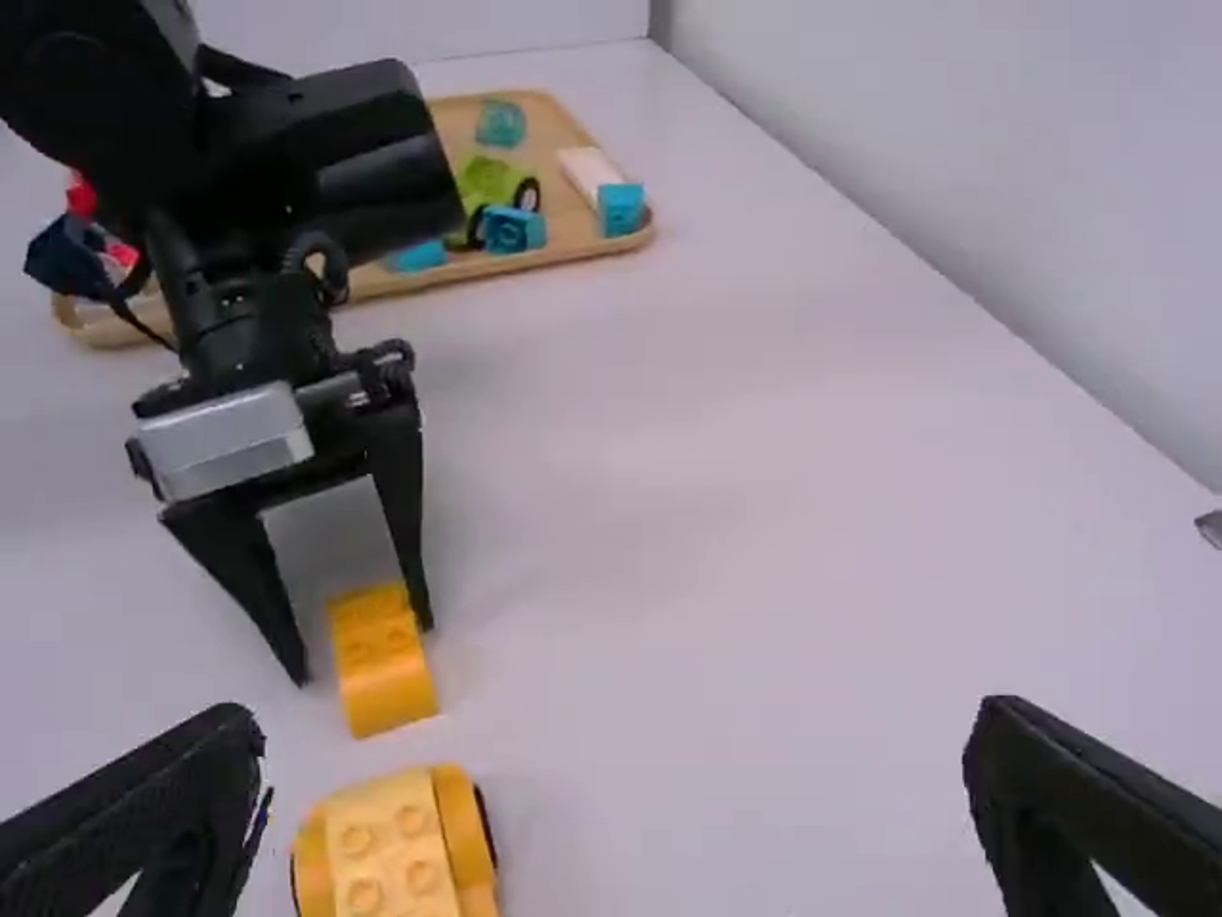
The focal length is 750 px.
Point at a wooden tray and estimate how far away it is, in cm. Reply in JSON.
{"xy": [547, 136], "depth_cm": 62.8}
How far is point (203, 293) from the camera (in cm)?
26.7
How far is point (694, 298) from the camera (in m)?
0.480
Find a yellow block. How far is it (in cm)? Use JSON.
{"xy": [382, 661], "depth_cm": 27.4}
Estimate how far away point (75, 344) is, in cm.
42.4
